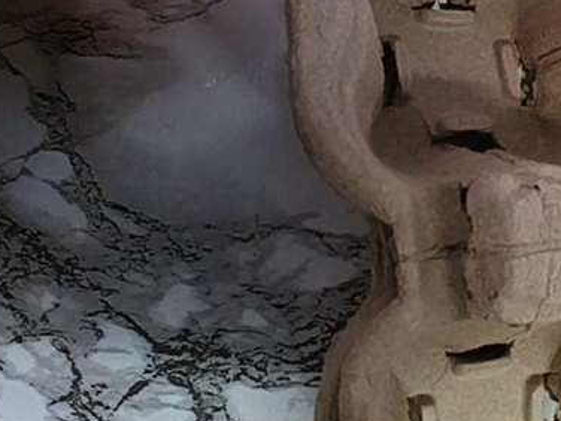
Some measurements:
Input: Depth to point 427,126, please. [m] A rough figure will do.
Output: 0.14
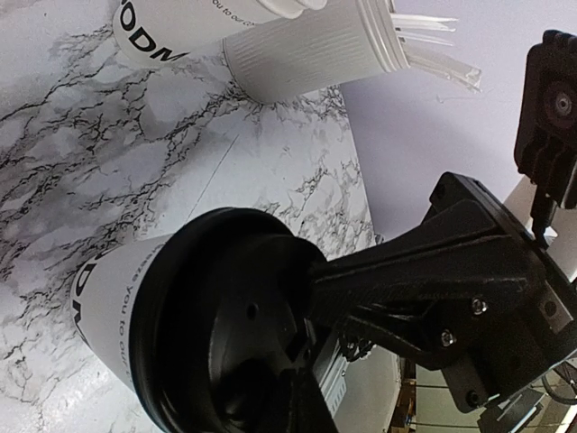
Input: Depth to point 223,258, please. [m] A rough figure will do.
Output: 0.08
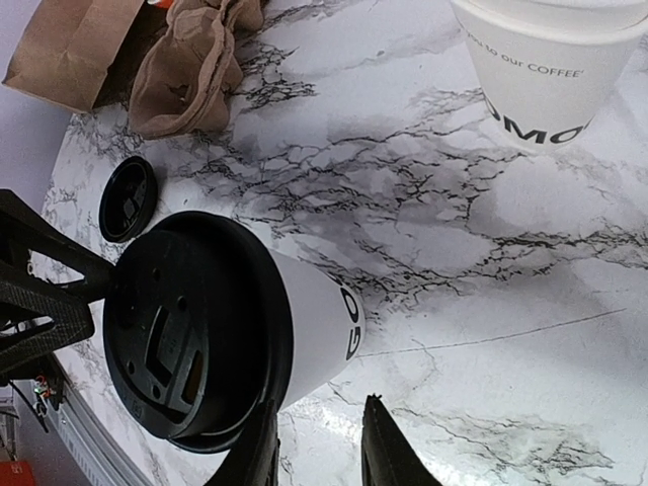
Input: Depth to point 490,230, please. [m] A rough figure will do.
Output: 0.17
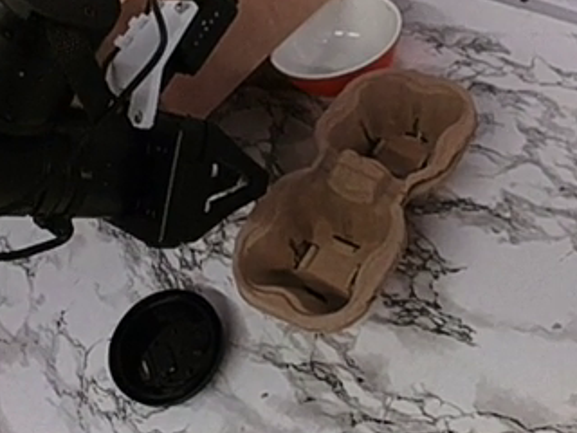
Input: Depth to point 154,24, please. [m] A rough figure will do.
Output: 0.31
